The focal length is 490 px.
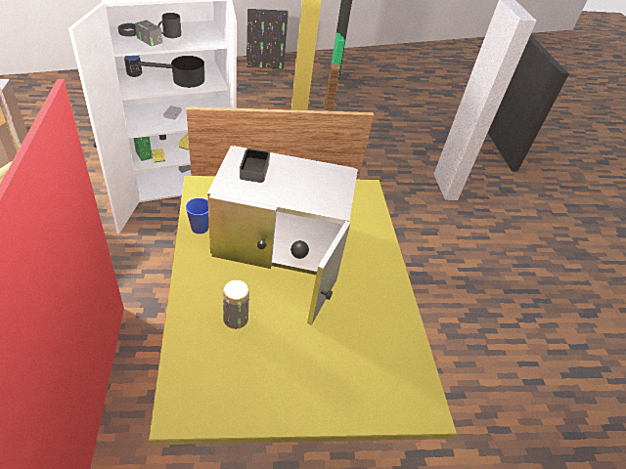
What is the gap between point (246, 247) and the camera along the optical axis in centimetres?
144.1

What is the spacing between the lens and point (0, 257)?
3.512ft

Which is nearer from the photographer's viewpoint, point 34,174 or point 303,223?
point 34,174

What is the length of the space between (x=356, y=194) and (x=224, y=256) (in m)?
0.570

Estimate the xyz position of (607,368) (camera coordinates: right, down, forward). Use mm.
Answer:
(1387, 635, 2418)

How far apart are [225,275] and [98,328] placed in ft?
2.483

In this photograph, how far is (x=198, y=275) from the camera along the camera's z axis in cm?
144.2

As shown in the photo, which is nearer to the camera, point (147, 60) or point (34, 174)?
point (34, 174)

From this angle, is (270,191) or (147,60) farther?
(147,60)

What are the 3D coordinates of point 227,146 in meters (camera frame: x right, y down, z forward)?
(-0.359, -0.371, 2.021)

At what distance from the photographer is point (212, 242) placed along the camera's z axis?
4.759ft

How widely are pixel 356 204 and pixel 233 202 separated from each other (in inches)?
22.44

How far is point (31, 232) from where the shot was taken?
4.063ft

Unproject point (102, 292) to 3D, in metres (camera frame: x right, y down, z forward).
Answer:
(-0.854, 0.236, 1.916)

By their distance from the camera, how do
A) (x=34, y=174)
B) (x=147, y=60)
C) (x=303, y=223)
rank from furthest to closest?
(x=147, y=60) > (x=303, y=223) > (x=34, y=174)

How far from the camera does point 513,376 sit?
7.608 ft

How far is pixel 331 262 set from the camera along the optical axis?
1.266 metres

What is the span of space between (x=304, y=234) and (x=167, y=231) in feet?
4.466

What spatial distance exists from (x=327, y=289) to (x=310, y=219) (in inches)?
13.34

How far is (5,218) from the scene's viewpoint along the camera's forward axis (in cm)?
109.2

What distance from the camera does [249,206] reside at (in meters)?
1.324

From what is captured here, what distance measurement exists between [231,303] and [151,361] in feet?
3.597

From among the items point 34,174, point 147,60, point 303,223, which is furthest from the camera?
point 147,60
